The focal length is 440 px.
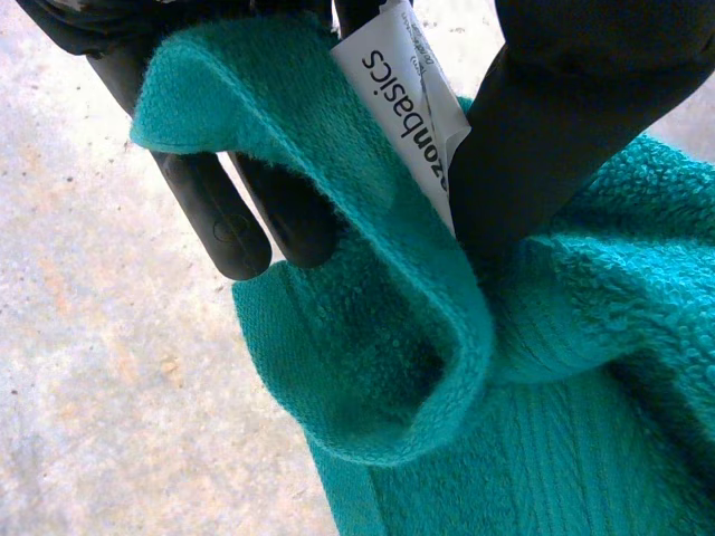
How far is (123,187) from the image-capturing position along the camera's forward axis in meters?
0.698

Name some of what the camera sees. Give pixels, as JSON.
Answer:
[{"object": "label", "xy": [409, 84]}]

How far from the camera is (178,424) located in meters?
0.653

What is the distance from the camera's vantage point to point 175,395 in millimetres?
660

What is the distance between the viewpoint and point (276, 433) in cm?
68.6

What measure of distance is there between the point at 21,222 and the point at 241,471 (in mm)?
500

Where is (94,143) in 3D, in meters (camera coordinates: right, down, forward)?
(-0.425, -0.207, 0.699)

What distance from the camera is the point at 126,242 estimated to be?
2.243 ft

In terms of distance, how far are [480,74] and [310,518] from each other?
2.981ft

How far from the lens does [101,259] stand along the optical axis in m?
0.670

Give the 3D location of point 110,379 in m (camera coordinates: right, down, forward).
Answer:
(-0.366, 0.158, 0.641)

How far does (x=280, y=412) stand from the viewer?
69.4cm

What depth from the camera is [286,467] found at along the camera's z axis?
0.680 metres

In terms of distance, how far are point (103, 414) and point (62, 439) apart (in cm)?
5.9

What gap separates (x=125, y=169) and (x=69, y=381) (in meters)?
0.336
